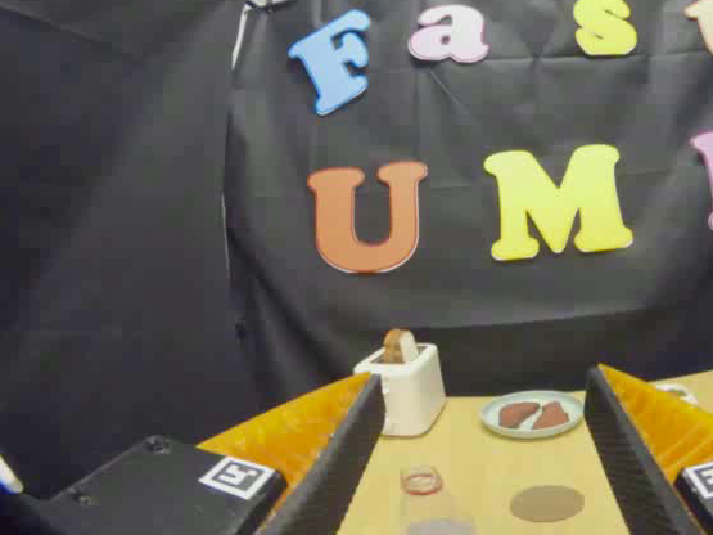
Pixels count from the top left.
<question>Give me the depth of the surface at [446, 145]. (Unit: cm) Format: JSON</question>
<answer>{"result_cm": 100.3}</answer>
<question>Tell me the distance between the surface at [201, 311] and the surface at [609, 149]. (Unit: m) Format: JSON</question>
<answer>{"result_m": 1.162}</answer>
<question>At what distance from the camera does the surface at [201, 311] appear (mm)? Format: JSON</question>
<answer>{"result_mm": 1077}</answer>
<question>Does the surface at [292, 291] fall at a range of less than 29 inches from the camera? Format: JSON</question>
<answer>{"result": false}</answer>
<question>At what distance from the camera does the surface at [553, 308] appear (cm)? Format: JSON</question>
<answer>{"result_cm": 89.6}</answer>
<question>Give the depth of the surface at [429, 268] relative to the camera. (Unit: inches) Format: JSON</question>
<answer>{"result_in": 39.4}</answer>
